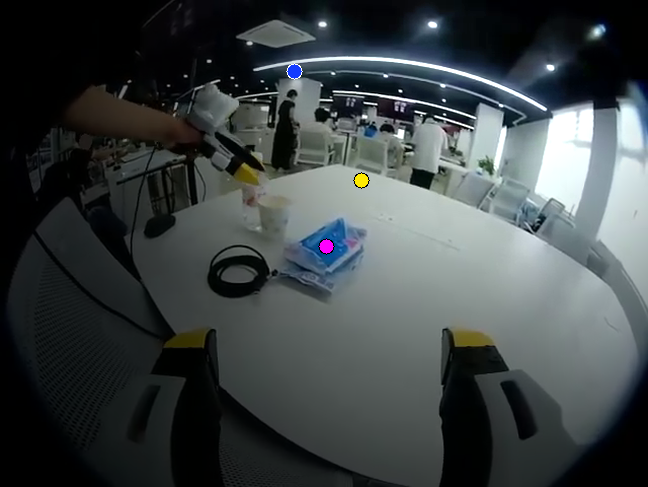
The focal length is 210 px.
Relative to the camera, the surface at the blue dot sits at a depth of 4493 millimetres.
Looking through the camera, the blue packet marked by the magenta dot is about 385 millimetres away.
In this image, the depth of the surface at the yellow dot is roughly 995 millimetres.
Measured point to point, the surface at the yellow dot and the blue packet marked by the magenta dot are 699 millimetres apart.
